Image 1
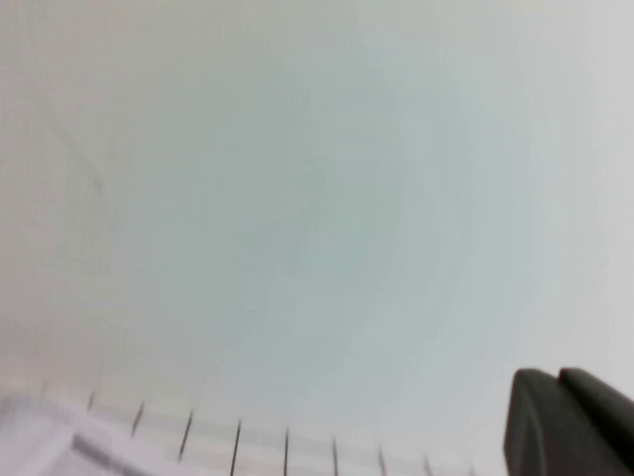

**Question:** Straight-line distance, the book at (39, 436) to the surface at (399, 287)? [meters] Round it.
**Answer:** ~0.34 meters

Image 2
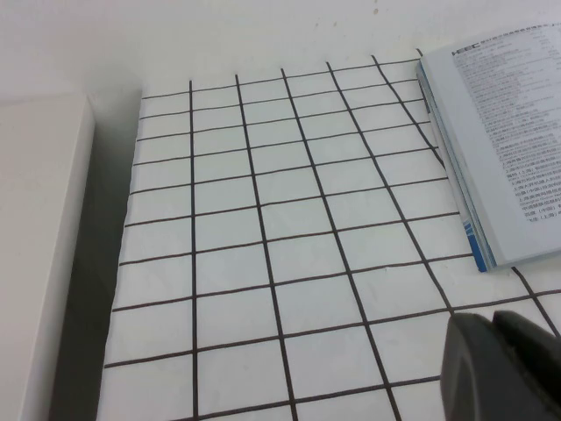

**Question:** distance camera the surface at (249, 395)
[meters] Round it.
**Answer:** ~0.30 meters

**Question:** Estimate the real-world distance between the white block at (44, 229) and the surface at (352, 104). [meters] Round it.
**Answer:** ~0.31 meters

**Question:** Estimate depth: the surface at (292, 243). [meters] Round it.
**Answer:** ~0.39 meters

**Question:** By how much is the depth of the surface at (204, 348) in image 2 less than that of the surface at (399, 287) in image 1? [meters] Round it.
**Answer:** 0.26 meters

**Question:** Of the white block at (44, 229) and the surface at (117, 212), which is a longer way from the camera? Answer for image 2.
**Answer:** the surface at (117, 212)

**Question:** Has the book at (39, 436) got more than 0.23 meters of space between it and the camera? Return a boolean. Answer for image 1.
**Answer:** true

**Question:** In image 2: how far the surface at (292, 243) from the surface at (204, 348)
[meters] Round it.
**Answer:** ~0.10 meters

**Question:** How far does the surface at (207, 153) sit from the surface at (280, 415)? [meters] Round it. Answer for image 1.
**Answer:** ~0.27 meters

